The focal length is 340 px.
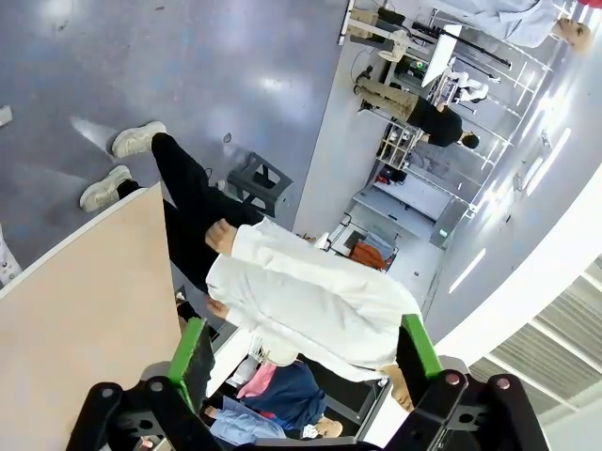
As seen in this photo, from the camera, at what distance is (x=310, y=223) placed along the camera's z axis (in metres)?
5.367

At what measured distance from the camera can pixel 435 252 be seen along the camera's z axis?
294.70 inches

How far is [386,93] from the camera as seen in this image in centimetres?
396.4

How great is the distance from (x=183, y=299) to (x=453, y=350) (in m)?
3.538

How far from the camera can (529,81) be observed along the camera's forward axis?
4653 millimetres

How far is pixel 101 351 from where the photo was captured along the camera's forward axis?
618mm

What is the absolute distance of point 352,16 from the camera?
265.7 centimetres

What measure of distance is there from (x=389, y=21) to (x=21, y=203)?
3526 mm

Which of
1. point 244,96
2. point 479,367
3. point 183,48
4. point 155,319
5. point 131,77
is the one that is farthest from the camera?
point 479,367

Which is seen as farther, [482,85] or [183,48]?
[482,85]

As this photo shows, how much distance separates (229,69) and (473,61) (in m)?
5.275

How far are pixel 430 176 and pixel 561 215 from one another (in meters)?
4.773

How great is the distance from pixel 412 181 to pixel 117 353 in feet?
23.976

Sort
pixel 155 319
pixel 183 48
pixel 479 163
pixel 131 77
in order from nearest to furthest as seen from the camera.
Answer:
pixel 155 319 < pixel 131 77 < pixel 183 48 < pixel 479 163

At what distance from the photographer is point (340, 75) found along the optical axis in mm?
3239

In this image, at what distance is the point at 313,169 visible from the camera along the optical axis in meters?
4.151

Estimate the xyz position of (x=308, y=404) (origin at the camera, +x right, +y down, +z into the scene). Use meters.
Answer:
(0.065, 1.279, 2.288)

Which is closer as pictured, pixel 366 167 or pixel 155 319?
pixel 155 319

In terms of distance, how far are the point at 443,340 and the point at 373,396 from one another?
2.102 metres

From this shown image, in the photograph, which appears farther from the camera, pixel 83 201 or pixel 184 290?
pixel 184 290

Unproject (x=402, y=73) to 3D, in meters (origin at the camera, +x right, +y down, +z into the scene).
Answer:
(1.574, -2.422, 4.741)

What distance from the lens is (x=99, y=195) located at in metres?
1.371

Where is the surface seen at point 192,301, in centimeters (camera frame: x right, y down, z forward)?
(-98.9, 64.9, 298.7)
